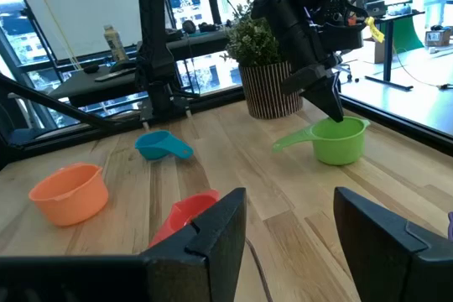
To grab the blue cup at x=157, y=143, should the gripper head left or right in the camera's view?

Left

Flicking between left and right images of a stereo camera here, which would appear to jump more: the blue cup at x=157, y=143 or the separate red cup at x=192, y=205?

The separate red cup

